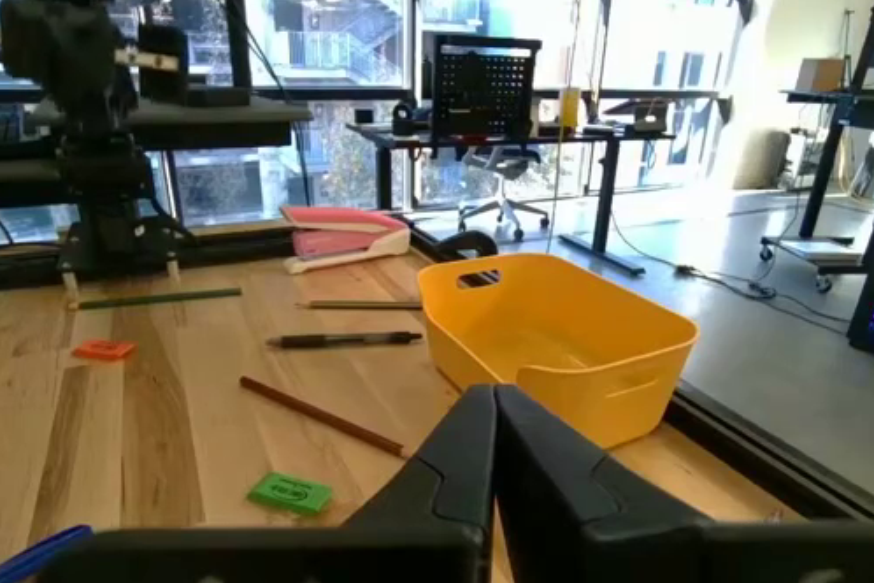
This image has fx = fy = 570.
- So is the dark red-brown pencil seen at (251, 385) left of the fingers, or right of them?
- Pretty sure it's left.
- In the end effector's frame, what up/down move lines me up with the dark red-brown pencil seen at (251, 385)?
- The gripper should go 162 millimeters down.
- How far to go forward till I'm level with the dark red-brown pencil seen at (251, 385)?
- 310 millimeters along the approach axis.
